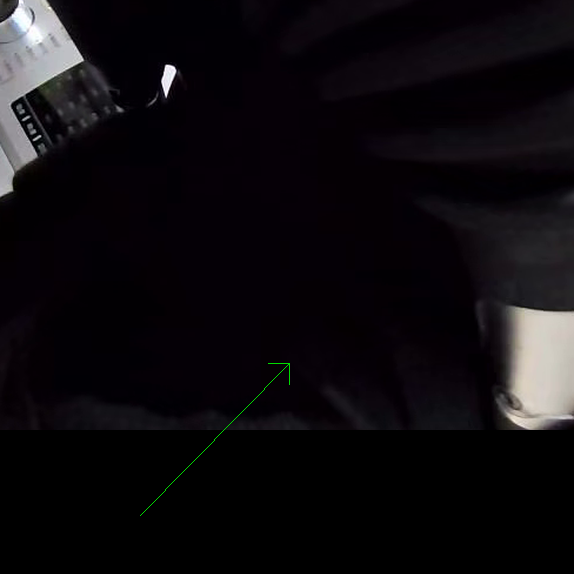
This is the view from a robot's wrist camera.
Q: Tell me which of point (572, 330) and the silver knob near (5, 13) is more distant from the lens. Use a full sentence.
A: For point (572, 330) versus the silver knob near (5, 13), the deeper object is the silver knob near (5, 13).
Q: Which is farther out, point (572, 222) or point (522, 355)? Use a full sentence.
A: Comparing point (522, 355) and point (572, 222), the more distant object is point (522, 355).
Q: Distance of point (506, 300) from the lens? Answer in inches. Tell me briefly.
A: In camera coordinates, point (506, 300) has a depth of 3.1 in.
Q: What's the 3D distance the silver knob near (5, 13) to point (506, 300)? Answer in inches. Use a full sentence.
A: Point (506, 300) lies at a distance from the silver knob near (5, 13) of about 17.3 in.
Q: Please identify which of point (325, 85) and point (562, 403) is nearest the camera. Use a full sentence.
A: Between point (325, 85) and point (562, 403), the one that comes first in depth is point (325, 85).
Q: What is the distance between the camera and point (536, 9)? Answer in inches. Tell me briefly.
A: The picture puts point (536, 9) at a depth of 1.9 in.
